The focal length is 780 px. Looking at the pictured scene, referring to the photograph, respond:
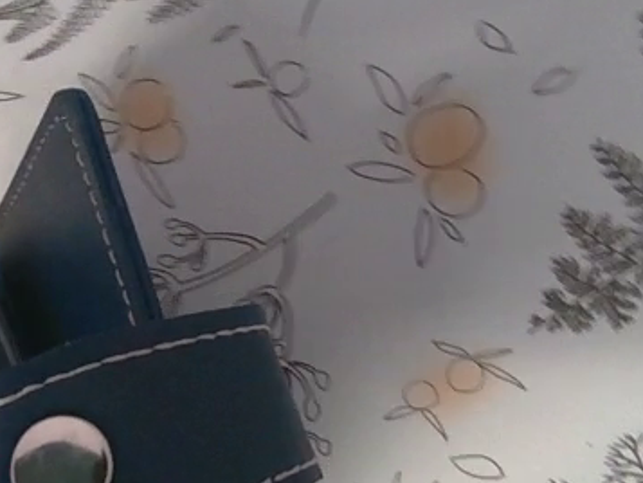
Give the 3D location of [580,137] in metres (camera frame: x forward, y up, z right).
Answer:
(0.138, 0.017, 0.043)

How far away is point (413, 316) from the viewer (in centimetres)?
14.7

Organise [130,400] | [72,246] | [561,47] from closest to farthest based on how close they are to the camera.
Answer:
1. [130,400]
2. [72,246]
3. [561,47]

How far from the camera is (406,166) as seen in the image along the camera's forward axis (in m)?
0.144

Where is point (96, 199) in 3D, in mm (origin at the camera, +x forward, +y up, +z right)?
(101, 6, -30)

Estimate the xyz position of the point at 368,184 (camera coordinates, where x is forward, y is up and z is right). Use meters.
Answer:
(0.145, 0.010, 0.008)

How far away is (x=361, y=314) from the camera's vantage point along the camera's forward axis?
149mm

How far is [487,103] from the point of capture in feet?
0.458

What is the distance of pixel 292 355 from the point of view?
0.153 metres

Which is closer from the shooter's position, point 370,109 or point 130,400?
point 130,400

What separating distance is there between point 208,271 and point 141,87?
39 mm

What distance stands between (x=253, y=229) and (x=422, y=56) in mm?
44

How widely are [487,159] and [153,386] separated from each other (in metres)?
0.082

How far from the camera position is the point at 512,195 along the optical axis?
0.141 meters

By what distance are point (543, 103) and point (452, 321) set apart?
41 millimetres

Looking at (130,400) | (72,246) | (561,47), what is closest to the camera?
(130,400)

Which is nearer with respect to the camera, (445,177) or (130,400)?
(130,400)

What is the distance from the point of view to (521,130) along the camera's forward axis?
5.49 inches

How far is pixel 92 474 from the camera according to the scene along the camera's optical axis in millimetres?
73

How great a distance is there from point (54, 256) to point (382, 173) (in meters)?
0.061

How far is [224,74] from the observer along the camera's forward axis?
14.7 cm
